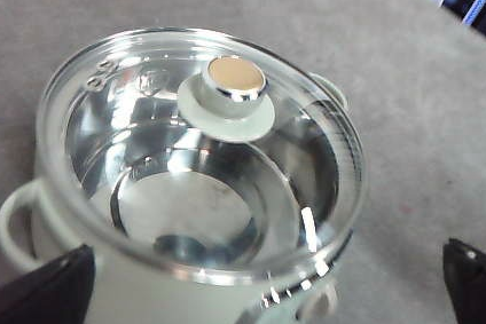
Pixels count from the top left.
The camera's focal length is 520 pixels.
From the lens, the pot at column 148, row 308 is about 33 cm away.
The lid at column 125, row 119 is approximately 23 cm in width.
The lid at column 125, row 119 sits 43 cm from the camera.
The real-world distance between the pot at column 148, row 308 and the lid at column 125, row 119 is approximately 16 cm.
